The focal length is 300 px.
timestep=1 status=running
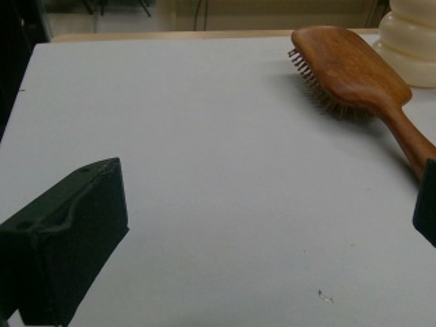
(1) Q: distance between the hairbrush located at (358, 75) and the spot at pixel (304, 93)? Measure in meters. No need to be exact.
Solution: 0.07 meters
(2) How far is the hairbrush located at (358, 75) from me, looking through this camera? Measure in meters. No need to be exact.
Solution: 0.24 meters
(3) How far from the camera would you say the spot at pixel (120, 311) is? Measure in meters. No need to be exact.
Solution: 0.13 meters
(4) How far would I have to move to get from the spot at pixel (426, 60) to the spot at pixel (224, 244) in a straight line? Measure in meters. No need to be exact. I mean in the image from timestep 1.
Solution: 0.32 meters
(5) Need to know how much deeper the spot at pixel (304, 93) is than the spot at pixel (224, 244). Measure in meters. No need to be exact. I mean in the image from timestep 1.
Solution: 0.15 meters
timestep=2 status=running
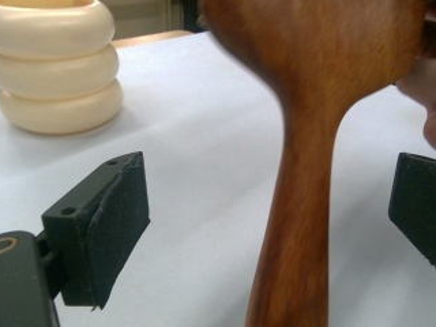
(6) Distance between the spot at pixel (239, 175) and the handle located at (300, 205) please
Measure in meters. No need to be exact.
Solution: 0.15 meters
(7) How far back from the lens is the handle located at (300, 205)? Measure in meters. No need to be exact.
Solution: 0.09 meters
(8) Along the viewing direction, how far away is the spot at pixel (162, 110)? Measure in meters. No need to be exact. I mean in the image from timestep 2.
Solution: 0.32 meters
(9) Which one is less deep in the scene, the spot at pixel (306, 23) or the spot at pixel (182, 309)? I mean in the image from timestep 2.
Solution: the spot at pixel (306, 23)
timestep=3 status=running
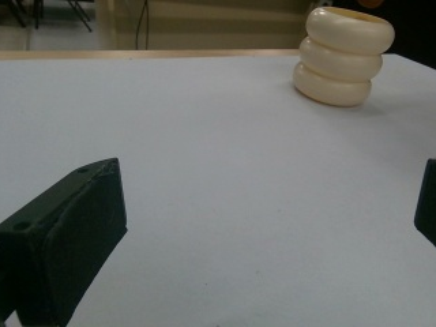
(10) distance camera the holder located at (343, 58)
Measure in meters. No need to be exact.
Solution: 0.33 meters
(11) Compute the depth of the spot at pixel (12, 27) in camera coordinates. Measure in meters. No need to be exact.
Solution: 2.77 meters
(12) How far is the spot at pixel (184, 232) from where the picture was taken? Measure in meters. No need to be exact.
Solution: 0.18 meters
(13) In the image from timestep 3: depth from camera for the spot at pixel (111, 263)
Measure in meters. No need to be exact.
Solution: 0.16 meters
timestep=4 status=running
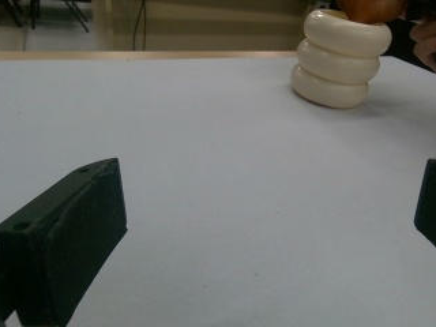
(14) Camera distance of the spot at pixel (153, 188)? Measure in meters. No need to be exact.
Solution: 0.21 meters
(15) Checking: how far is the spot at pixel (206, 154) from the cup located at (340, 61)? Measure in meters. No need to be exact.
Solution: 0.20 meters
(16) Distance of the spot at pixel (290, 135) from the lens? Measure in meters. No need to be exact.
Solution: 0.30 meters
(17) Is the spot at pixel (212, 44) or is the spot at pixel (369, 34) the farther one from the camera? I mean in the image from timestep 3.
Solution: the spot at pixel (212, 44)
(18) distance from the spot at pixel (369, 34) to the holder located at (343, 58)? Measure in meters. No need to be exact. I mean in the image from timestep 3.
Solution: 0.03 meters
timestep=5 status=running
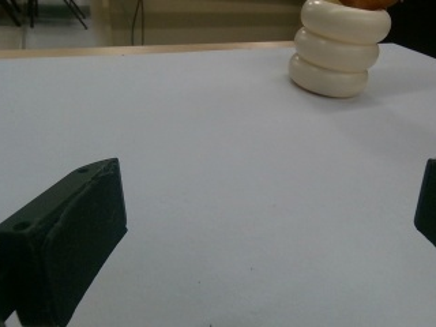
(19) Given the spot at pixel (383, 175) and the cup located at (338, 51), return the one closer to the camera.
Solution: the spot at pixel (383, 175)
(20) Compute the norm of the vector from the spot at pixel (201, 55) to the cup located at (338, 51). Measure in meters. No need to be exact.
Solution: 0.20 meters
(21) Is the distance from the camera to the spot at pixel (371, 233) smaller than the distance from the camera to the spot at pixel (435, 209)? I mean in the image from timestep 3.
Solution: no
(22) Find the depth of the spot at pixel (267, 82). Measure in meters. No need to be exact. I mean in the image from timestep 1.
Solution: 0.32 meters
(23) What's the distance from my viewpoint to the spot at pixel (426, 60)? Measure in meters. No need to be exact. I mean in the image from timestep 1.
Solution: 0.31 meters
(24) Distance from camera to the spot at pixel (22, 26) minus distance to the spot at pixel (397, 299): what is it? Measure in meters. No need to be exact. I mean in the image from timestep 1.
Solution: 1.06 meters
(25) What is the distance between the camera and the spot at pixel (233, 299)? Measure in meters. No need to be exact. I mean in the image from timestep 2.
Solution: 0.16 meters
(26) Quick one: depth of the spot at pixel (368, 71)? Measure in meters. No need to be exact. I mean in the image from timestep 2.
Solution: 0.10 meters
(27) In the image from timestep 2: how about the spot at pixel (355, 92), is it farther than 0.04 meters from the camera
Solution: yes
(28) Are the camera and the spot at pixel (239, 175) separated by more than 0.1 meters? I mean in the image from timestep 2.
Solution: yes
